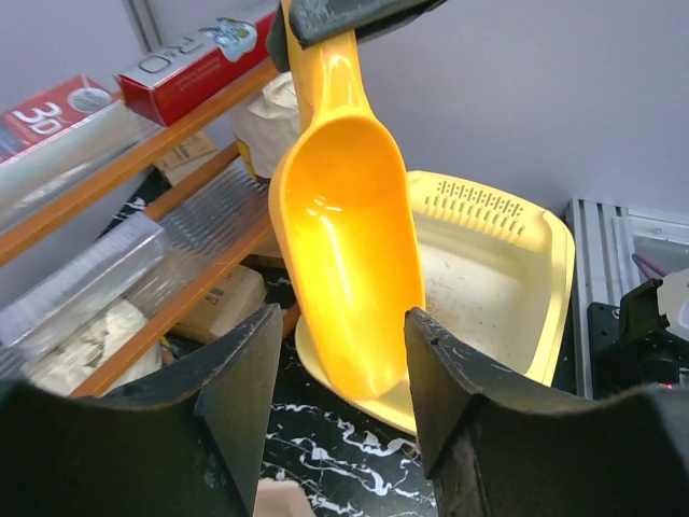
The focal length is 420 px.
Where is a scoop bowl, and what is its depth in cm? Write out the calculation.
Position in the image: (345, 248)
Edge pixels: (269, 209), (407, 186)
Span in the image = √((407 - 269)² + (209 - 186)²) = 140 px
Real span ≈ 6.0 cm
Distance = focal length × real span / span in the image = 420 × 6.0 / 140 = 18.0 cm
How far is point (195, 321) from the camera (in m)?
0.505
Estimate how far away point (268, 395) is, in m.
0.127
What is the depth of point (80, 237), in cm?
64.9
